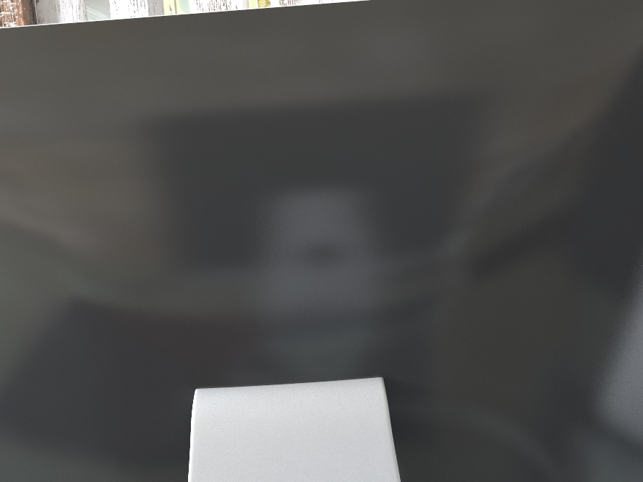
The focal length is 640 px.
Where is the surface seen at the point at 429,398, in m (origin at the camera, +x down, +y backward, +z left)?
(0.09, -0.37, -0.06)

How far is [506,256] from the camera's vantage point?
1.13 ft

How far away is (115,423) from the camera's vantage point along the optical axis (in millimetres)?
374

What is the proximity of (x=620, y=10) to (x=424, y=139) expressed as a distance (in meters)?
0.12

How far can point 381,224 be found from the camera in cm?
33

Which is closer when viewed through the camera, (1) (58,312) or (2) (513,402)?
(1) (58,312)

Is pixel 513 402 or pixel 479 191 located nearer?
pixel 479 191

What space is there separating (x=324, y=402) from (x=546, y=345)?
0.13 m

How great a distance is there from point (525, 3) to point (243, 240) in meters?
0.19

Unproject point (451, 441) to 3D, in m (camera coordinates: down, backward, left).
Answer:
(0.12, -0.38, -0.08)

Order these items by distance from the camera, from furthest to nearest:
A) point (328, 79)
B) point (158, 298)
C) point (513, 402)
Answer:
1. point (513, 402)
2. point (158, 298)
3. point (328, 79)

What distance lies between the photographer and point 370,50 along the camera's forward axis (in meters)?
0.32

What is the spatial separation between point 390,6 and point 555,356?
0.21 m

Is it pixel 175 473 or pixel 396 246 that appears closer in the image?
pixel 396 246

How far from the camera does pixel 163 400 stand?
1.20ft

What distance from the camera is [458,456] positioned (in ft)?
1.26

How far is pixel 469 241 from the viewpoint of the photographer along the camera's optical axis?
34 cm

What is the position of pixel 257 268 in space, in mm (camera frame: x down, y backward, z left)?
(14, -341, 34)

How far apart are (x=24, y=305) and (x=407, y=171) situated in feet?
0.72

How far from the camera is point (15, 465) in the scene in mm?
395

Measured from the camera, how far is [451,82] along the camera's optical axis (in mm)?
320

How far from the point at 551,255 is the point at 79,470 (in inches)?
11.8

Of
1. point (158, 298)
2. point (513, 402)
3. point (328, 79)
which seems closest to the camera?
point (328, 79)
